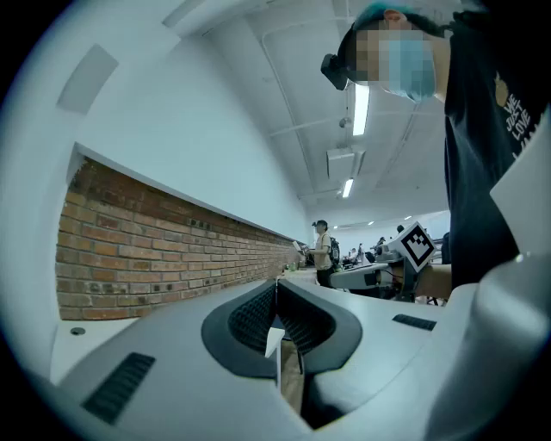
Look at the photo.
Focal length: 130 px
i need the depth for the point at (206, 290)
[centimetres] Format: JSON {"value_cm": 81.0}
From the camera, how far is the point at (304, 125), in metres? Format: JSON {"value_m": 1.902}
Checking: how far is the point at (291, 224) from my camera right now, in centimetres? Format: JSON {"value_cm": 279.0}
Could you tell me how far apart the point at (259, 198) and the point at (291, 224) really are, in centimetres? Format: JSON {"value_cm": 142.9}
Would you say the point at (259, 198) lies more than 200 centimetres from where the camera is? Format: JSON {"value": false}
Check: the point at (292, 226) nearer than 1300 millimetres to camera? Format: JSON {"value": false}
